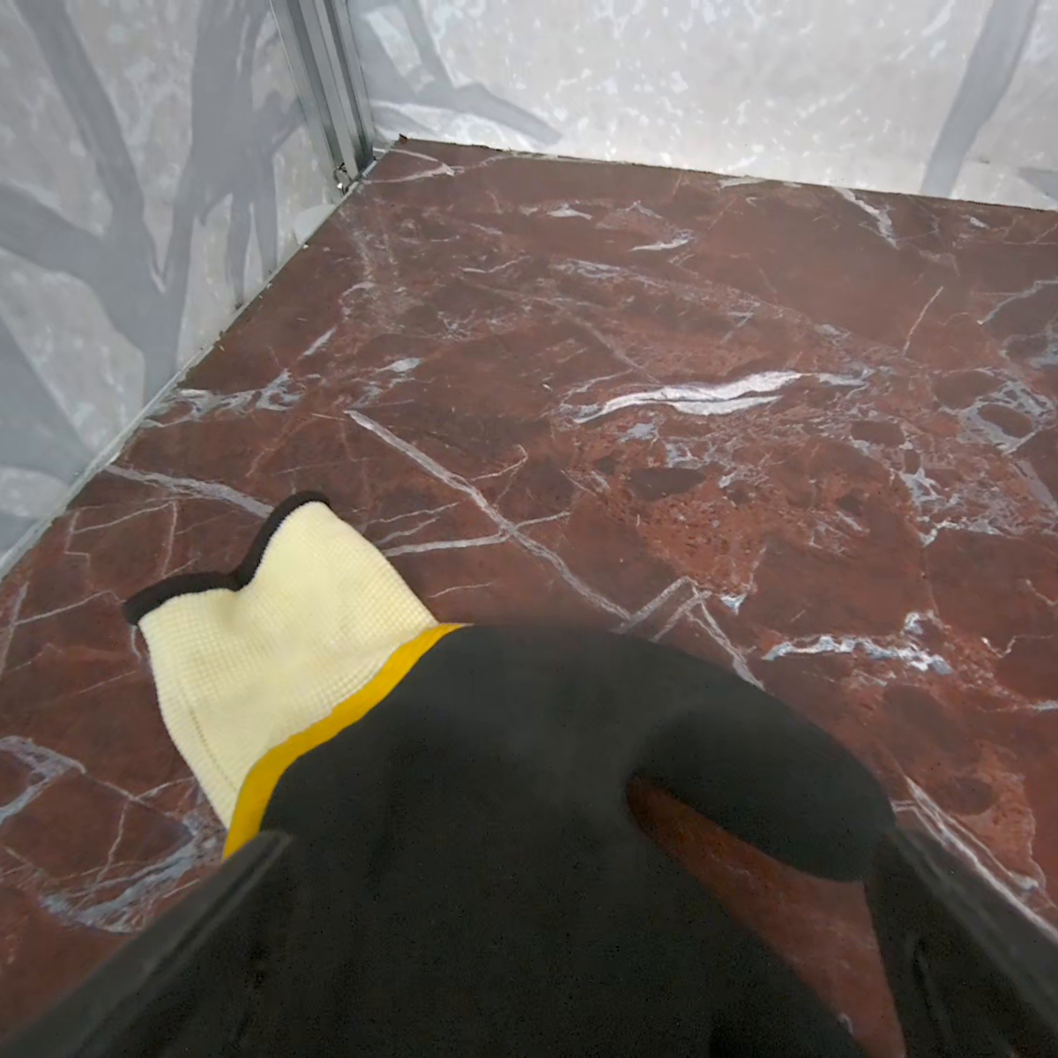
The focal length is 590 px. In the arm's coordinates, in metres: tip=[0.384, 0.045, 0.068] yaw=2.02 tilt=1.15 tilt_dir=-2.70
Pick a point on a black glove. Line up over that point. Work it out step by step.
Black glove: at (520, 778)
Where the gripper would land: (584, 897)
Offset right in the picture ≈ -0.014 m
Offset up in the picture ≈ 0.022 m
Picture right, in the arm's axes = (cos(yaw), sin(yaw)) = (cos(2.02), sin(2.02)) = (-0.434, 0.901)
Picture up, in the arm's axes = (-sin(yaw), cos(yaw)) = (-0.901, -0.434)
Move = offset right * picture right + offset up * picture up = -0.014 * (-0.434, 0.901) + 0.022 * (-0.901, -0.434) = (-0.014, -0.022) m
New position = tip + move = (0.384, 0.045) + (-0.014, -0.022) = (0.370, 0.023) m
Distance to move = sqrt((-0.014)^2 + (-0.022)^2) = 0.026 m
Lined up already (within 0.02 m)? 0.026 >= 0.02, so no
